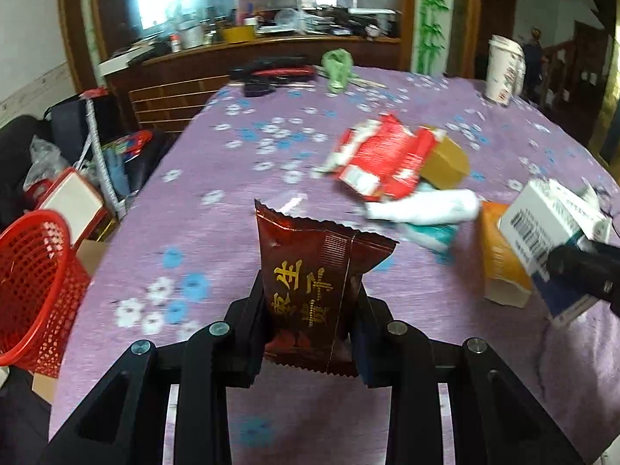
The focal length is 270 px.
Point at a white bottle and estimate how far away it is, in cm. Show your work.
Position in the image: (439, 206)
Edge pixels: (421, 191), (423, 225)
Apparent size = √((423 − 421)² + (225 − 191)²) = 34 px
True size ≈ 2.8 cm
Distance from the camera = focal length × true size / apparent size = 270 × 2.8 / 34 = 22.2 cm
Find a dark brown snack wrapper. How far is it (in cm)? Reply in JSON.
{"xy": [313, 263], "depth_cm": 8.5}
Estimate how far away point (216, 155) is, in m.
0.34
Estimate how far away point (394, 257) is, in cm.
21.4
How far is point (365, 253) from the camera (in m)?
0.09
